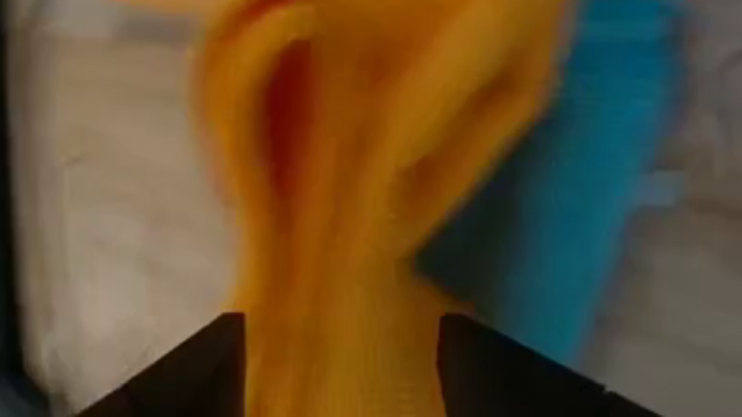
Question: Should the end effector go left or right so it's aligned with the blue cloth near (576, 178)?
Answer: right

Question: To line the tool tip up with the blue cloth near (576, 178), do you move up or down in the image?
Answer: up

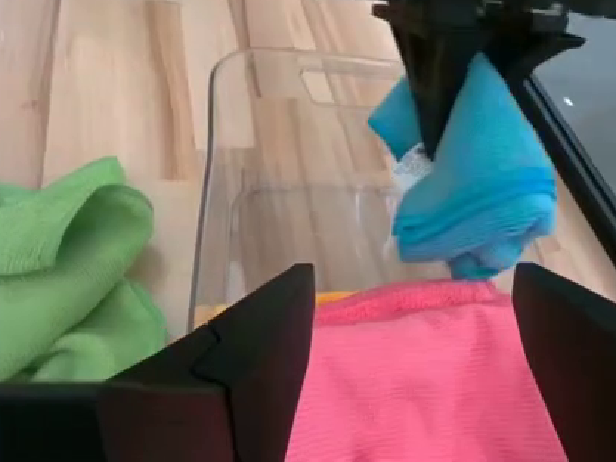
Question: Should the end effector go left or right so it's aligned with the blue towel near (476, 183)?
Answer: right

